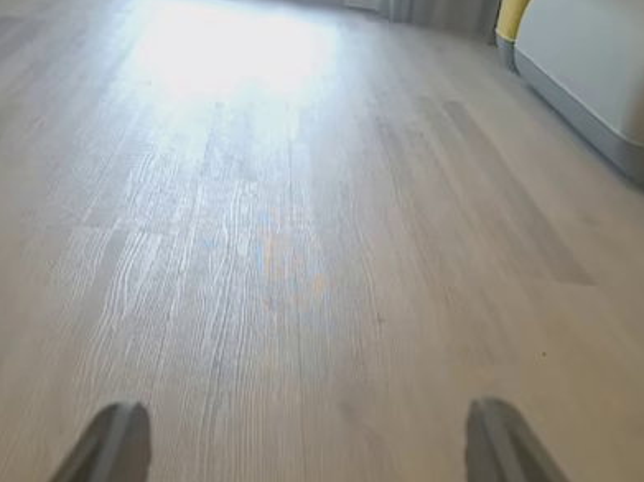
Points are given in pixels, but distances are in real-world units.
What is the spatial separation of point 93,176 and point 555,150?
115.3 cm

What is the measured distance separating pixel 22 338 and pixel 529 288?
30.82 inches

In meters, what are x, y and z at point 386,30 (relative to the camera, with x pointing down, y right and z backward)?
(-0.801, 0.243, -3.196)

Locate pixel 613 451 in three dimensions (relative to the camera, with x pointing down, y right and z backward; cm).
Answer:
(25.5, 35.2, -95.1)

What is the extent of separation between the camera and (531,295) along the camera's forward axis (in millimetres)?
1297

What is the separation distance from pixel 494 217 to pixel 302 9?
1.988 meters

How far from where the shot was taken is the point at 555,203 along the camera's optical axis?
170.7 centimetres

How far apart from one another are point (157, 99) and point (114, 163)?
429 millimetres

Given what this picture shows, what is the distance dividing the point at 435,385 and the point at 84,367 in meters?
0.434

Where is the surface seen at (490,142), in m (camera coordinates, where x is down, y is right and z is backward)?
(-0.242, 0.415, -2.040)

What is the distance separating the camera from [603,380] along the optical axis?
1.095m

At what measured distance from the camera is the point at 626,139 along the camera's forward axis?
1.849m

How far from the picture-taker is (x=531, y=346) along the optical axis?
3.767 feet

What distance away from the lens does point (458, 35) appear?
333.5 centimetres

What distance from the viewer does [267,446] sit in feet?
2.828

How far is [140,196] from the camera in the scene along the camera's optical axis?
1.424 meters

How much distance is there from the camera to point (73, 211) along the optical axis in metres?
1.333
